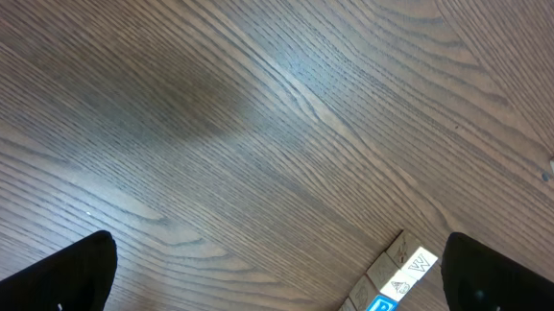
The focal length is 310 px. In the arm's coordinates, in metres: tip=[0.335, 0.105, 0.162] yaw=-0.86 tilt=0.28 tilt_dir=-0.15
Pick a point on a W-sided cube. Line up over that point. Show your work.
W-sided cube: pixel (413, 258)
Going straight down, the gripper lands at: (230, 123)
Error right in the image ≈ 0.170 m
Error up in the image ≈ -0.134 m
Image right, in the arm's axes = (cos(yaw), sin(yaw)) = (cos(-0.86), sin(-0.86)) = (0.652, -0.758)
Image up, in the arm's axes = (-sin(yaw), cos(yaw)) = (0.758, 0.652)
Move = error right × image right + error up × image up = 0.170 × (0.652, -0.758) + (-0.134) × (0.758, 0.652) = (0.009, -0.216) m
New position = tip + move = (0.335, 0.105) + (0.009, -0.216) = (0.344, -0.111) m
Length of the move = √(0.009² + (-0.216)²) = 0.216 m
Lined up before moving (within 0.02 m)? 0.216 ≥ 0.02, so no
